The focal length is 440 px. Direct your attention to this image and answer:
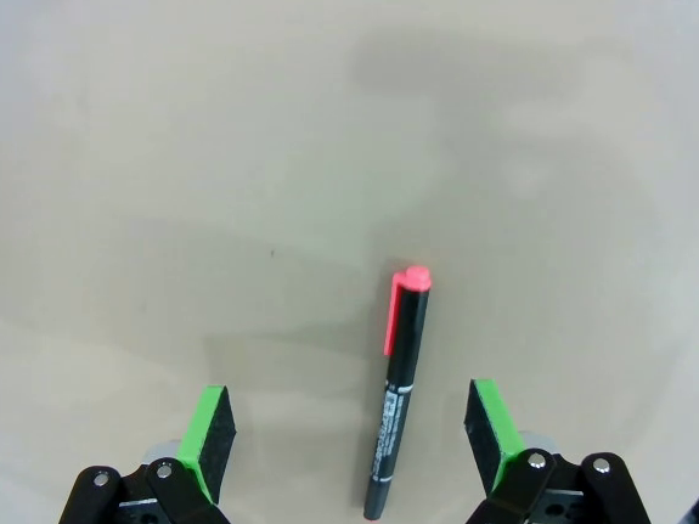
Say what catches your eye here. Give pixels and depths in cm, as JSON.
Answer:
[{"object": "pinkish-red cap", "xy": [416, 279], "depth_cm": 15.5}]

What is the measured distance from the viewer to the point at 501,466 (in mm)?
98

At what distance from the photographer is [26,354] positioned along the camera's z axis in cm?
17.6

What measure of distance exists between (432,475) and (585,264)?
0.401ft

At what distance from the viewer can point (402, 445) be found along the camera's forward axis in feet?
0.621

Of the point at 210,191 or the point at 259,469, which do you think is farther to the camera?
the point at 259,469

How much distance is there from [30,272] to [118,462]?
0.110 metres

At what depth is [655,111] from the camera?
0.141 m

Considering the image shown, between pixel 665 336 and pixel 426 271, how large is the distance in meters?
0.131

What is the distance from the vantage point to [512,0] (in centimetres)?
13.0

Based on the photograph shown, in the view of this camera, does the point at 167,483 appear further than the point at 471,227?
No

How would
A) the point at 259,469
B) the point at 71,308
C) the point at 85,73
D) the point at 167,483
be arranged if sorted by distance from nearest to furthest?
1. the point at 167,483
2. the point at 85,73
3. the point at 71,308
4. the point at 259,469

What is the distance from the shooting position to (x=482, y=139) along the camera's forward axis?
0.147 m

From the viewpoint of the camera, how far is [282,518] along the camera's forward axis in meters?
0.207

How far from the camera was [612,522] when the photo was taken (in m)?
0.069

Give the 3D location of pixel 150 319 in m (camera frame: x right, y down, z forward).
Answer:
(-0.082, 0.023, 0.169)

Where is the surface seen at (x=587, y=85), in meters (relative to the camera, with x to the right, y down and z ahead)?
(0.089, -0.066, 0.139)

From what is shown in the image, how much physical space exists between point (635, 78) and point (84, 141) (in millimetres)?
216
